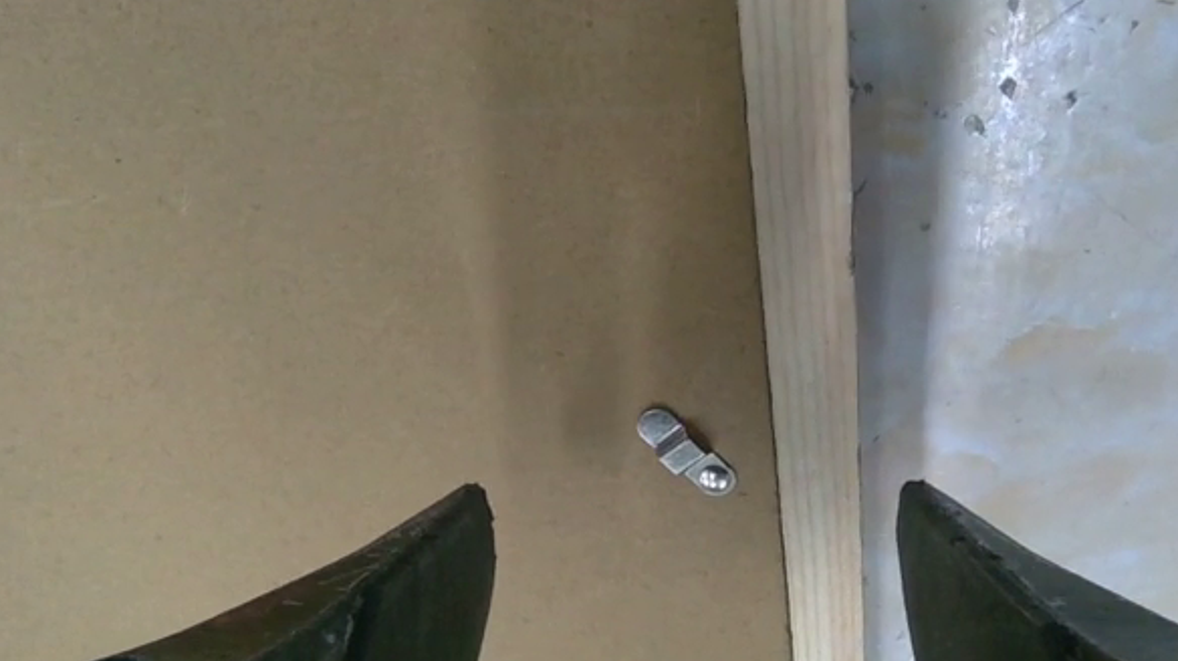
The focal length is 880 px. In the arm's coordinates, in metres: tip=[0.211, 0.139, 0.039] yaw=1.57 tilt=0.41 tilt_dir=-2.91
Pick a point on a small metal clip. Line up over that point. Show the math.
Small metal clip: pixel (690, 462)
Where the gripper would land: (709, 427)
Error right in the image: about -0.004 m
Error up in the image: about -0.008 m
Image right, in the arm's axes = (cos(yaw), sin(yaw)) = (cos(1.57), sin(1.57)) = (0.001, 1.000)
Image up, in the arm's axes = (-sin(yaw), cos(yaw)) = (-1.000, 0.001)
Move = error right * image right + error up * image up = -0.004 * (0.001, 1.000) + (-0.008) * (-1.000, 0.001) = (0.008, -0.004) m
Goal = tip + move = (0.211, 0.139) + (0.008, -0.004) = (0.219, 0.135) m
Length of the move = sqrt(0.008^2 + (-0.004)^2) = 0.009 m
Lined up already (within 0.02 m)? 0.009 < 0.02, so yes
